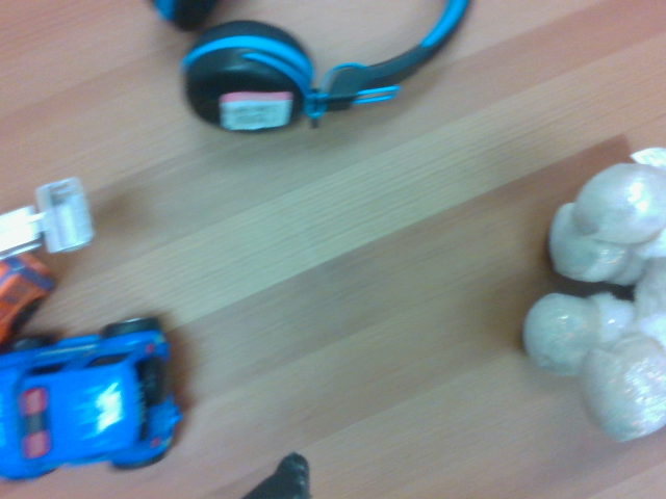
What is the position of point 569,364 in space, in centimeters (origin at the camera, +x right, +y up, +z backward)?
(10.3, -5.3, -27.8)

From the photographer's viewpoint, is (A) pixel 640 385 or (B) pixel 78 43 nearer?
(A) pixel 640 385

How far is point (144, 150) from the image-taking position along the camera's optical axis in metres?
0.33

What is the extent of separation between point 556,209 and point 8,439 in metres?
0.28

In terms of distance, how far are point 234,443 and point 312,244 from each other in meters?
0.11

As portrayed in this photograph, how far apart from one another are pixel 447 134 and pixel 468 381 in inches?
5.07

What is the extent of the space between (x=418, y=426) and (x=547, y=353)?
0.08 meters

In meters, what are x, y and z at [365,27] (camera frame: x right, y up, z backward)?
(0.017, 0.115, -0.337)

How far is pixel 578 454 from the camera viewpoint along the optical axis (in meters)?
0.32

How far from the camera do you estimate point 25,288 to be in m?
0.29

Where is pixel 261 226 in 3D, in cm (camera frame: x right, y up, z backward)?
(-3.8, 0.9, -32.8)

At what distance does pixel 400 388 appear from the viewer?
0.32 meters

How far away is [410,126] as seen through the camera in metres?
0.33

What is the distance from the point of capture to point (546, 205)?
1.089 ft

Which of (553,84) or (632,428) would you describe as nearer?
(632,428)

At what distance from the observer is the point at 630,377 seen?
24.3 cm

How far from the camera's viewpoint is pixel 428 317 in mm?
326

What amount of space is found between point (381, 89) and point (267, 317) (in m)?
0.13

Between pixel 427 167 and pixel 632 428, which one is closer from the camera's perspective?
pixel 632 428

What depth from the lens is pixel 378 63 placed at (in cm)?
33.6

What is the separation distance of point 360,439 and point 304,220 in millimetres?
115
